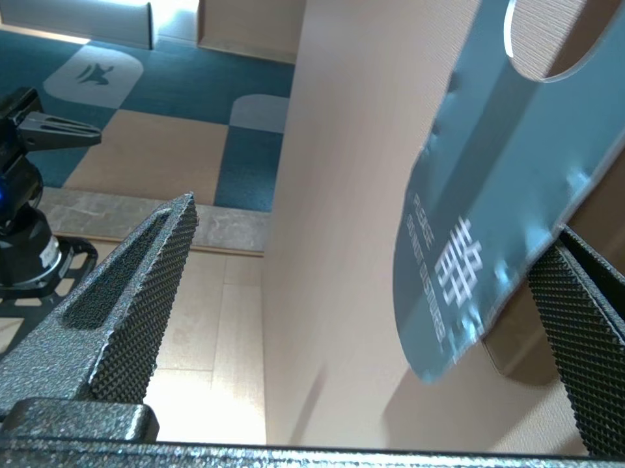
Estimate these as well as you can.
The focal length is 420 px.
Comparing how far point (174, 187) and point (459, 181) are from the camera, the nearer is point (459, 181).
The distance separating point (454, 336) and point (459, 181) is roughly 0.05 meters.
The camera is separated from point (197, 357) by 1.08 meters.
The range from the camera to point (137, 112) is 2.06 meters.
